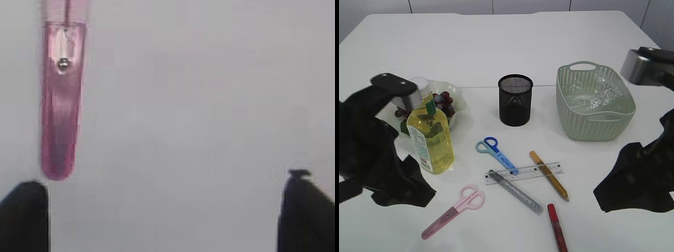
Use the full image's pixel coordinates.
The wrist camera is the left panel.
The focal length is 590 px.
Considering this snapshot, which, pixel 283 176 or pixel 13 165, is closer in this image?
pixel 13 165

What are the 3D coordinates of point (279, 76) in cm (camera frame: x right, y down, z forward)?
(5.3, -2.3, 28.3)

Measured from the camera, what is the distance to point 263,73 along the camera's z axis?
0.923 feet

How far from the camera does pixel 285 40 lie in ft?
0.93

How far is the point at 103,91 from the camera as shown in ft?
0.87

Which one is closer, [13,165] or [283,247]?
[283,247]

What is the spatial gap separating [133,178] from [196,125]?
3.8 cm

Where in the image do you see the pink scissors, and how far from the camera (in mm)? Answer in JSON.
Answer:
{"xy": [65, 27], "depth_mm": 257}

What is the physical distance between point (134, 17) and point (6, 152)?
0.08 metres

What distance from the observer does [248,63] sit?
0.916 feet

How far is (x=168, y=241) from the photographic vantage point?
0.28 m

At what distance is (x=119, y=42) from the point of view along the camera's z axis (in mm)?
265

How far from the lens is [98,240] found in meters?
0.27

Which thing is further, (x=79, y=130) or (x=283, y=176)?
(x=283, y=176)

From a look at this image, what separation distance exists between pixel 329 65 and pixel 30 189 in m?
0.21

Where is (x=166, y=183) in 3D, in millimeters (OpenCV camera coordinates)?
(-1, 26, 275)

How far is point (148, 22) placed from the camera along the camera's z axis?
0.876 feet
